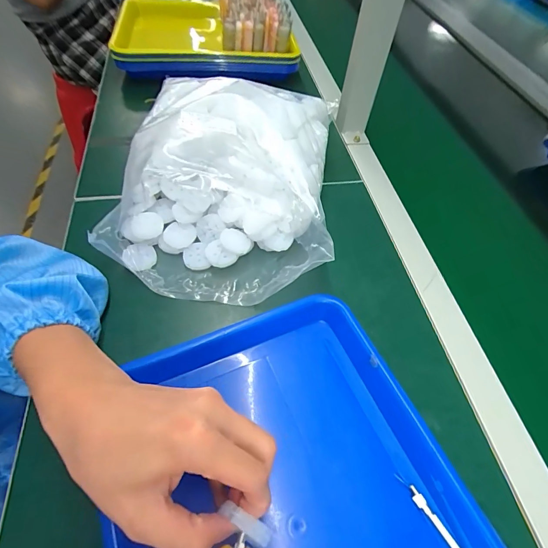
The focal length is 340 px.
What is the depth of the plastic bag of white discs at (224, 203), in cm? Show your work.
Endpoints: (87, 240), (332, 240)
True size ≈ 29.7 cm
Apparent size = 332 − 87 = 245 px
Depth = focal length × true size ÷ apparent size = 340 × 29.7 ÷ 245 = 41.2 cm
